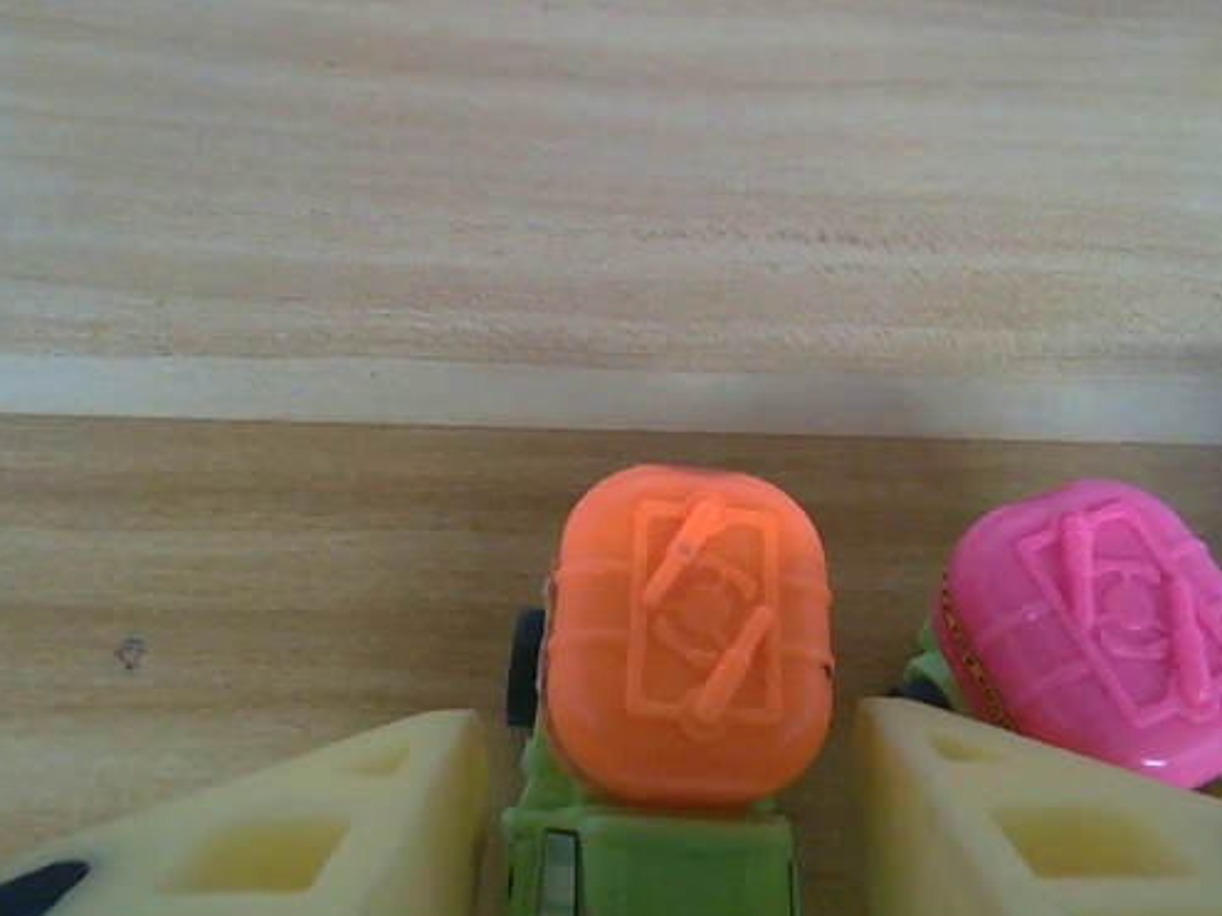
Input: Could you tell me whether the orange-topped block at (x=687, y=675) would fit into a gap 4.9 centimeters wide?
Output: yes
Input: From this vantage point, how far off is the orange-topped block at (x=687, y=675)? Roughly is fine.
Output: I'd say 8 centimeters.
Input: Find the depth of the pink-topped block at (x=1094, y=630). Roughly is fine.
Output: The pink-topped block at (x=1094, y=630) sits about 9 centimeters away.
